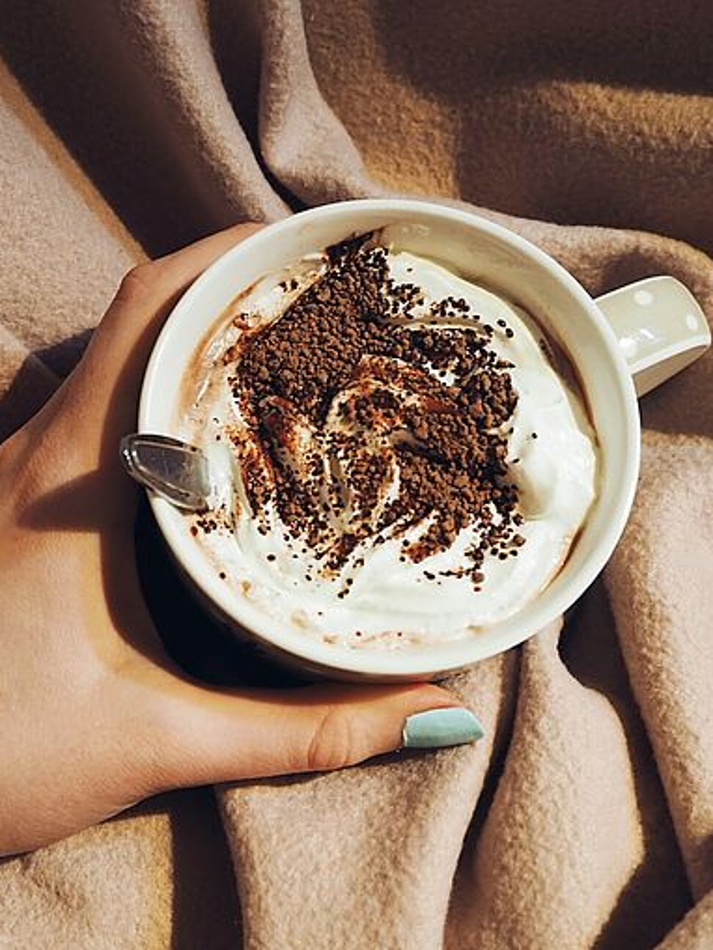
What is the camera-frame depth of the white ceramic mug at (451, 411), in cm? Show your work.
Edge pixels: (153, 343), (710, 343)
Real size across the view ≈ 10.9 cm
Apparent size = 710 − 153 = 557 px
Focal length ≈ 1320 px
Depth = focal length × real size / apparent size = 1320 × 10.9 / 557 = 25.8 cm
